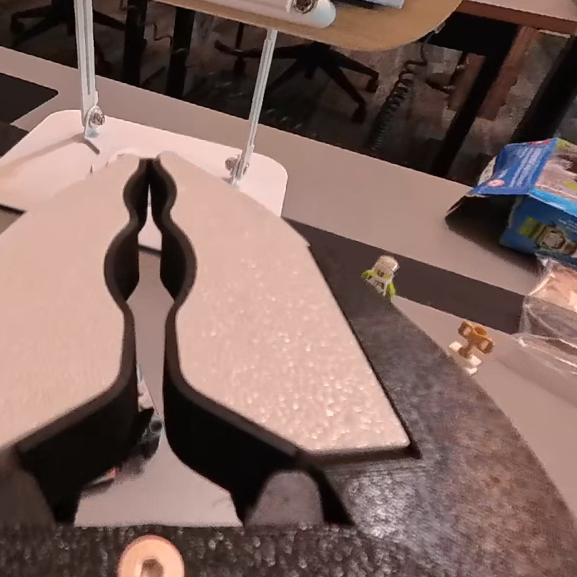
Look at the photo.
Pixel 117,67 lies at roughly 7.2 ft from the camera.
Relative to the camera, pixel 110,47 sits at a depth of 7.7 ft.
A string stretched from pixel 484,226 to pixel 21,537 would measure 1.6 ft.
